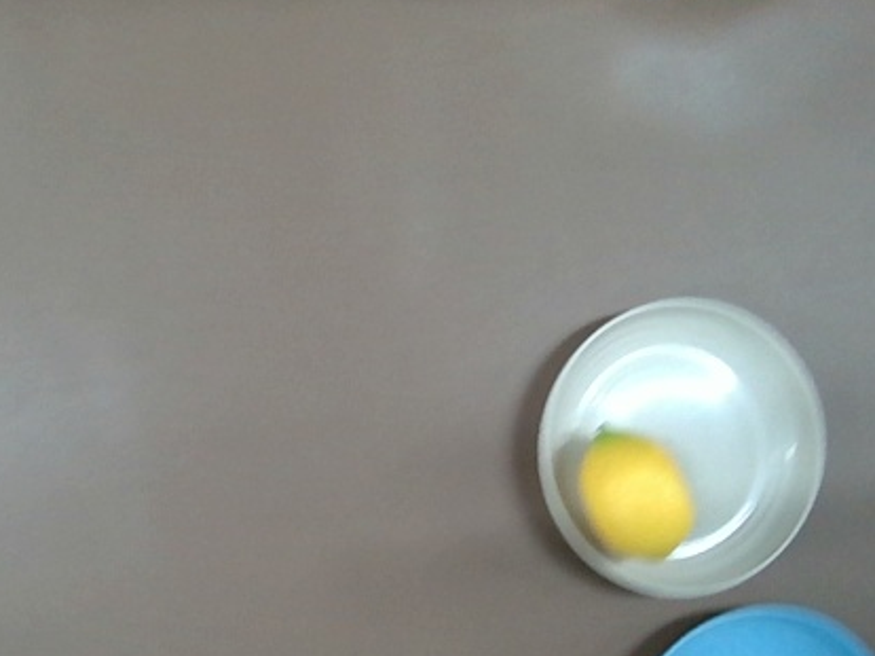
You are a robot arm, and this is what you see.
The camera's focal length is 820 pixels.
1. If a marble started at the lemon and rolled straight toward the right edge of the photo, would it cross the photo's centre line?
No
2. If this photo were rotated 180 degrees, would the lemon end up right of centre?
No
